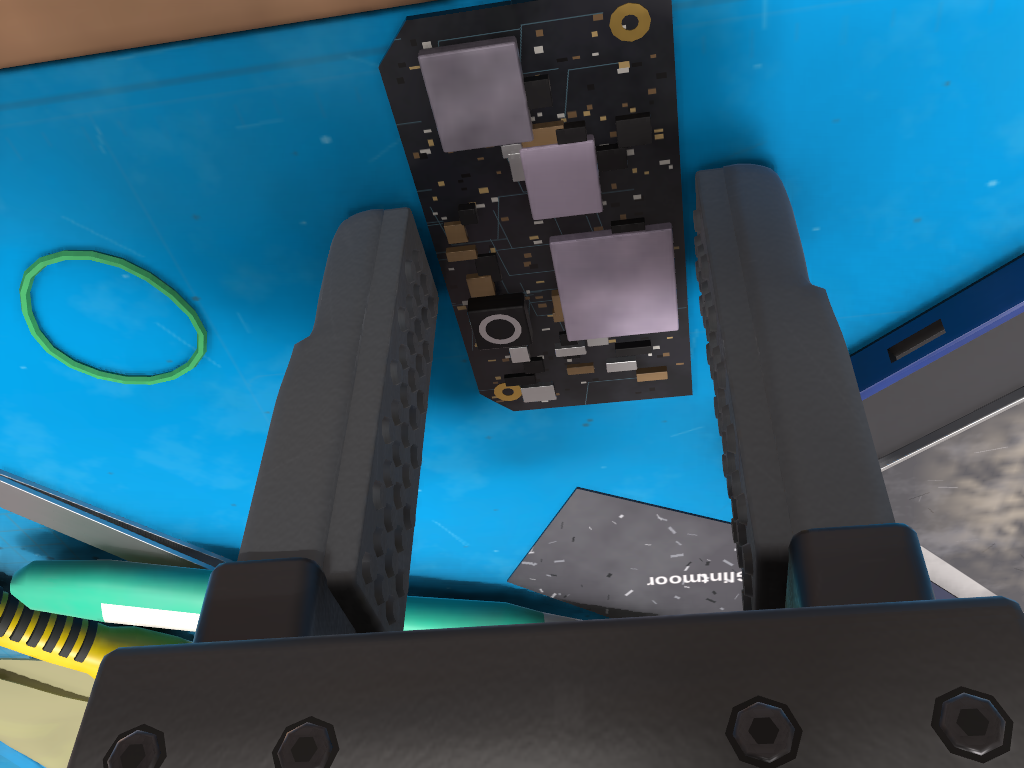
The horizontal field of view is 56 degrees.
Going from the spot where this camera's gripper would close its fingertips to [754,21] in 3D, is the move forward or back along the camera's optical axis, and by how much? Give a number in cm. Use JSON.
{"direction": "back", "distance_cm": 2.3}

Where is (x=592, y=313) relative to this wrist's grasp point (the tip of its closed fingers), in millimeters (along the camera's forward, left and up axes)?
(8, -5, -10)

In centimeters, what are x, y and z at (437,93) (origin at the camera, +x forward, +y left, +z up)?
(11.0, 0.8, 3.3)

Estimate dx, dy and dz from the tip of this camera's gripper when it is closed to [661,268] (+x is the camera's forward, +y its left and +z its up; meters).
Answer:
(0.001, -0.014, -0.004)

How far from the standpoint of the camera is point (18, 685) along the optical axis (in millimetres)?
236

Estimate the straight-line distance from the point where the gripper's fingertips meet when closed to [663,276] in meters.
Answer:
0.015

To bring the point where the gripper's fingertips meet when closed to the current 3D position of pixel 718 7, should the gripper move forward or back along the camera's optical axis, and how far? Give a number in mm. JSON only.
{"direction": "back", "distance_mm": 24}

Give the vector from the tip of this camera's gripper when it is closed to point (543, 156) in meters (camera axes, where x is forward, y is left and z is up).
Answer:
(-0.012, 0.002, 0.008)

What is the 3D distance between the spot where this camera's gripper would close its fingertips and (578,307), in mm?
12

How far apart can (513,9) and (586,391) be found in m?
0.064

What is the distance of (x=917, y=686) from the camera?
6.4 centimetres

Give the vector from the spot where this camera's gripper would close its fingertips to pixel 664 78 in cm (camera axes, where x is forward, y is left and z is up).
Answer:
(-1.9, -1.1, 1.5)

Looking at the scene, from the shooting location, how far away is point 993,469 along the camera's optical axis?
0.527 ft

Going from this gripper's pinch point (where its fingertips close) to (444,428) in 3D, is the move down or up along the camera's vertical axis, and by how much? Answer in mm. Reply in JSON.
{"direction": "down", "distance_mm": 27}

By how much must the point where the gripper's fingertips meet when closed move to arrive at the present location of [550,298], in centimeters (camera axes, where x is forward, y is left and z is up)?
(0.8, 0.1, -0.8)

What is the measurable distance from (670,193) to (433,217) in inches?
1.20

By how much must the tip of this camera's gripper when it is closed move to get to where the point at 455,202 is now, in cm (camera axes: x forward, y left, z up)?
(-0.5, 1.3, 0.4)

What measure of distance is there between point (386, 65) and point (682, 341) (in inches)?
2.34

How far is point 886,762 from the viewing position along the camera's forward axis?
0.200 feet

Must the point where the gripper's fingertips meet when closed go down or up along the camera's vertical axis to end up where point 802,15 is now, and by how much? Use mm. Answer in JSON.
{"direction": "up", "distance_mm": 20}
